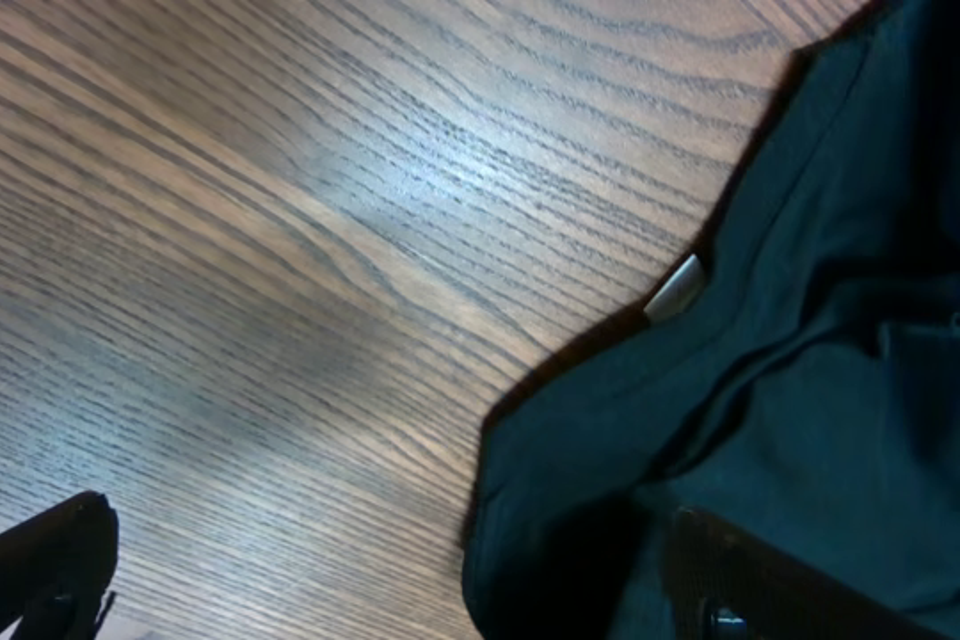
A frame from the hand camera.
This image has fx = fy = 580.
Which way does the garment located at 768,415 travel if it's shoved outward, away from the photo's middle, left or right?
Right.
Suppose a toy car drives from the garment located at 768,415 straight to the photo's left side. Does it have to cross the middle of the photo?
Yes.
